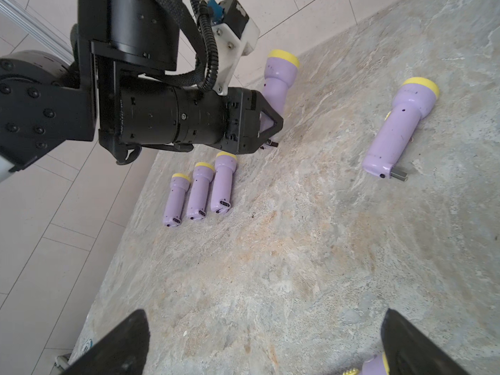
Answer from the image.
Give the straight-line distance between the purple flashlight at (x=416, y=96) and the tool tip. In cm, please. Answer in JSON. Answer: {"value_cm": 31.2}
